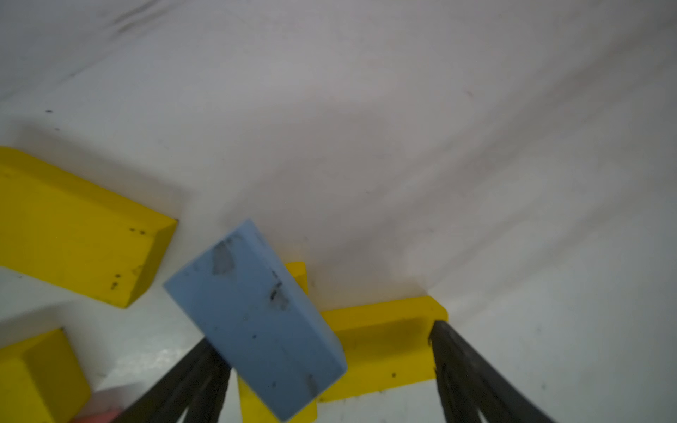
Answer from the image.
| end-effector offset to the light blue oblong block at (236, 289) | 3 cm to the left, 4 cm up, 1 cm back. |
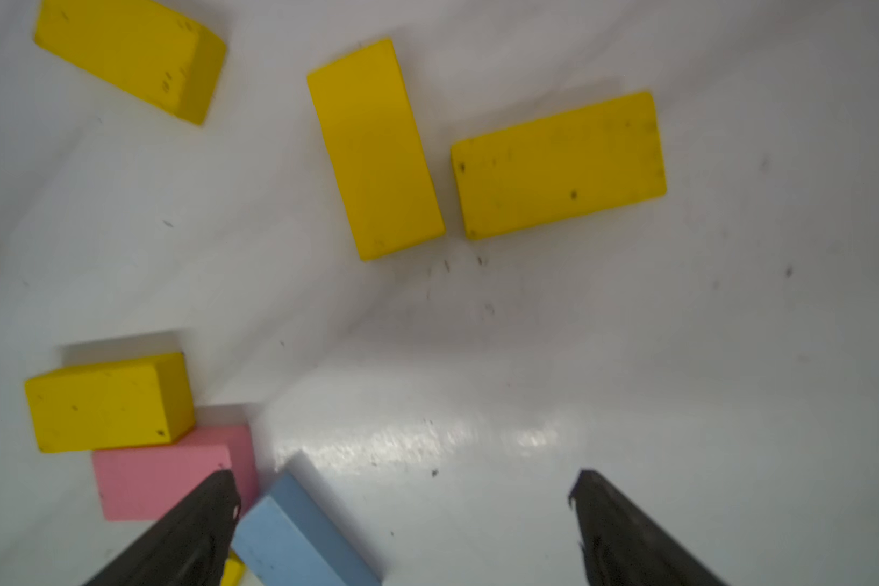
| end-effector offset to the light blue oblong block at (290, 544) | 4 cm to the left, 6 cm down, 2 cm forward. |
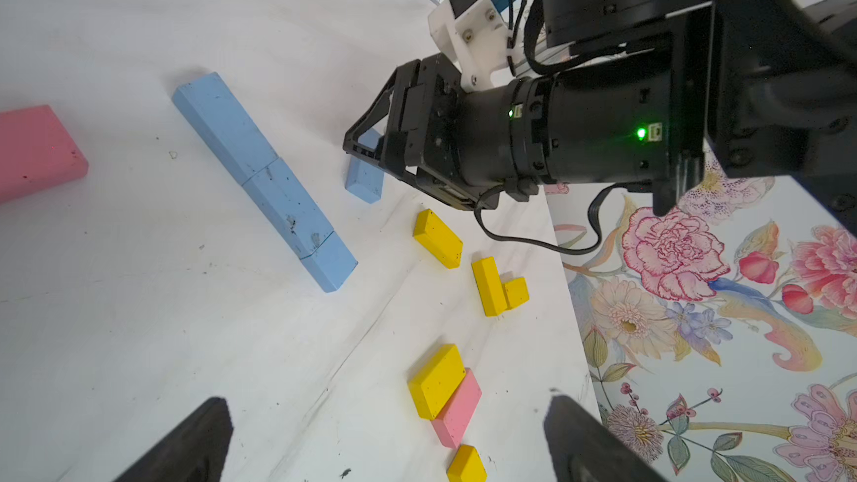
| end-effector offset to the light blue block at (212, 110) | 11 cm to the left, 6 cm up, 15 cm forward. |
